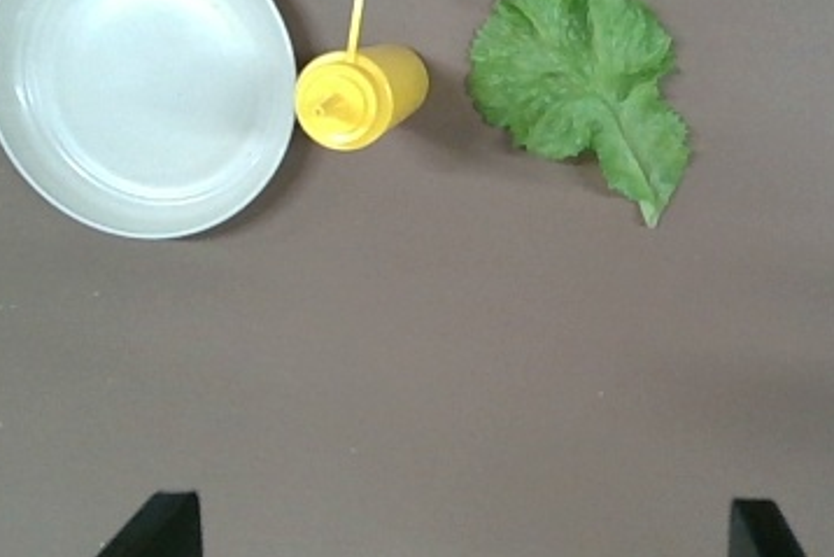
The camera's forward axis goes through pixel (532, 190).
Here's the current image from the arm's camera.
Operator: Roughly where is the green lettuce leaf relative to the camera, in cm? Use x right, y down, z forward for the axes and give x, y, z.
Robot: 2.3, -8.1, 54.8
